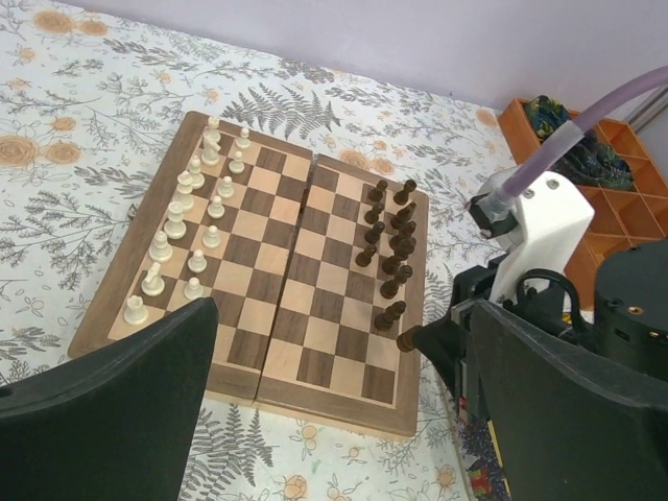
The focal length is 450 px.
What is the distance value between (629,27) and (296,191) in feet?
1.88

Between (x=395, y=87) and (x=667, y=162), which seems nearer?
(x=395, y=87)

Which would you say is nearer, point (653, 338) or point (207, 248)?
point (653, 338)

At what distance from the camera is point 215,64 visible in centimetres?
58.8

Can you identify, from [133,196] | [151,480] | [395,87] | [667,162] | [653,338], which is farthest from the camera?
[667,162]

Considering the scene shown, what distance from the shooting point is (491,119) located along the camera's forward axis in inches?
28.87

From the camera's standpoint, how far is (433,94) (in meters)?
0.72

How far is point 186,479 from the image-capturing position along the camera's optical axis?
0.34 metres

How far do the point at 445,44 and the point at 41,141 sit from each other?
530 millimetres

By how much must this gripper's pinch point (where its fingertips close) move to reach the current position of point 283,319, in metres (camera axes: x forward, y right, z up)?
(0.253, -0.049, -0.042)

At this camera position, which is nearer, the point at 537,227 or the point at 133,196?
the point at 537,227

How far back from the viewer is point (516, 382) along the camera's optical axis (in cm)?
10.9

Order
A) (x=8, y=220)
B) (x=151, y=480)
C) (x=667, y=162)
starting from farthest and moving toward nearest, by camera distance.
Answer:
(x=667, y=162), (x=8, y=220), (x=151, y=480)

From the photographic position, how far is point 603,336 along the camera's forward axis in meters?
0.17

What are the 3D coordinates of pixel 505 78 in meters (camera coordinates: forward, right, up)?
(0.713, 0.277, 0.277)

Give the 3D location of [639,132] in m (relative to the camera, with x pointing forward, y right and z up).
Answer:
(0.804, 0.567, 0.220)

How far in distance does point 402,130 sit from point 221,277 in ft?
1.19

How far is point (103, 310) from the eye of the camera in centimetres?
36.0

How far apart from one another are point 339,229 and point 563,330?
27.6cm

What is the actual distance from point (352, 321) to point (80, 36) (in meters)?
0.47

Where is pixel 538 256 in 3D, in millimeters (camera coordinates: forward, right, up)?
(232, 108, -3)

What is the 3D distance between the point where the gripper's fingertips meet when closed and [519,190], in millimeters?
113

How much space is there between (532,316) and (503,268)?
3.6 centimetres

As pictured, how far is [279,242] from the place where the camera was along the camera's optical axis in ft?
1.45

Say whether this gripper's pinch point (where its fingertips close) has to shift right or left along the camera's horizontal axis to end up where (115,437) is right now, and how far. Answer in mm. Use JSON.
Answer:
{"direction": "left", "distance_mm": 46}

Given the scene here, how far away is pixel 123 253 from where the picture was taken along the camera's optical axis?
39.0 cm

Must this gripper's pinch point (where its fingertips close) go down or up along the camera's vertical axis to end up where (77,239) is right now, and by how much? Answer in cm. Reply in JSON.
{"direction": "up", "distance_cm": 3.0}
